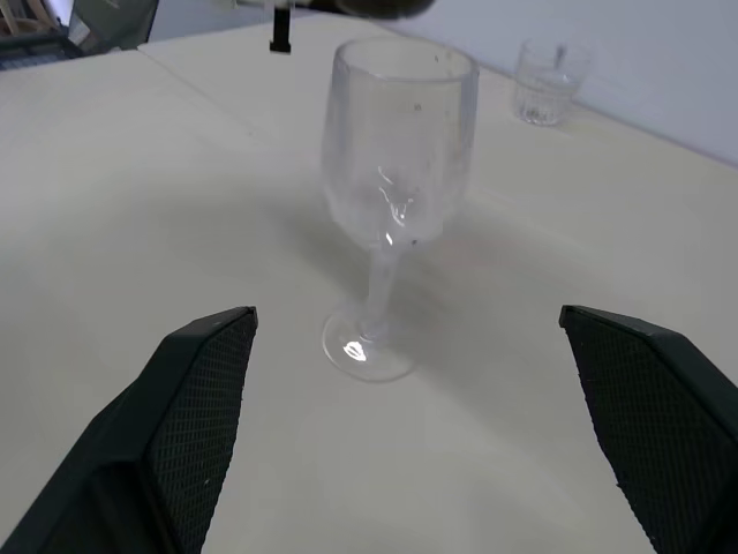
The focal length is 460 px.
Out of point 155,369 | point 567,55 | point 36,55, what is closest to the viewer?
point 155,369

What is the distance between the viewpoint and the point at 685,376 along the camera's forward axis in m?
0.066

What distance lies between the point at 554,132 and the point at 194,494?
0.590m

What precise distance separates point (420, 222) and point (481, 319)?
136mm

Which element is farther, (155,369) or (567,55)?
(567,55)

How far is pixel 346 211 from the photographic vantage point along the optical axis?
8.61 inches

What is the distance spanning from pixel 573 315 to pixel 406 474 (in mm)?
176

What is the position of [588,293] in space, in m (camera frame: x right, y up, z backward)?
(0.179, -0.013, -0.357)

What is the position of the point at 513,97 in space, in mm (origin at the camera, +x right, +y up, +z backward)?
(190, 226, -568)

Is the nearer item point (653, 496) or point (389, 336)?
point (653, 496)

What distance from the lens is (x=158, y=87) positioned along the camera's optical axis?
570 mm

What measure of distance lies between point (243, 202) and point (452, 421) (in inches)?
10.24

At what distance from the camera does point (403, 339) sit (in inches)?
12.13

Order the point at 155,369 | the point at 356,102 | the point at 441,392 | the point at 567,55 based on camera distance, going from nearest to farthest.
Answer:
the point at 155,369 < the point at 356,102 < the point at 441,392 < the point at 567,55

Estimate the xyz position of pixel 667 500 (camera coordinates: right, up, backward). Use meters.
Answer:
(0.047, -0.034, -0.069)

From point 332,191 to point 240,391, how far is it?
0.470 ft

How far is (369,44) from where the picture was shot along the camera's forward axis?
205mm

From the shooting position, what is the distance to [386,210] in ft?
0.693

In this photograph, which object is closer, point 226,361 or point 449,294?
point 226,361

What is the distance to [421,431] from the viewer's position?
10.32 inches

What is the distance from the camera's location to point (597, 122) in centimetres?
58.1

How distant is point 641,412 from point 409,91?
0.143 metres

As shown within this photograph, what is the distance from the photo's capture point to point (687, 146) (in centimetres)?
55.1
